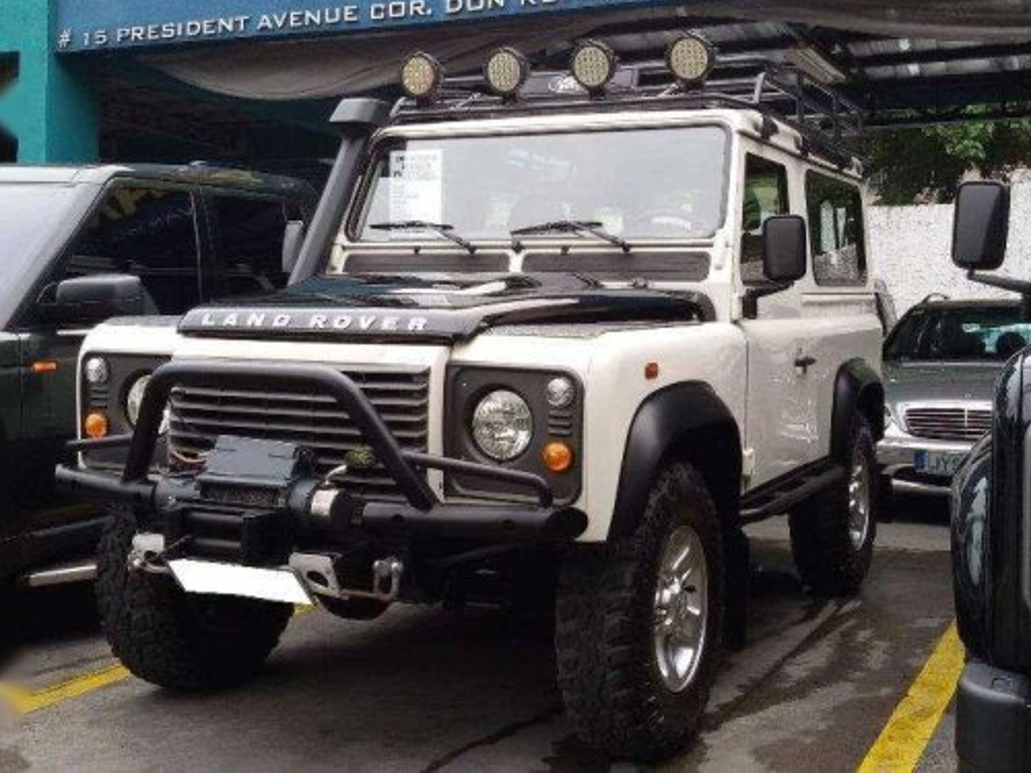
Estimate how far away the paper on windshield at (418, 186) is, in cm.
521.5
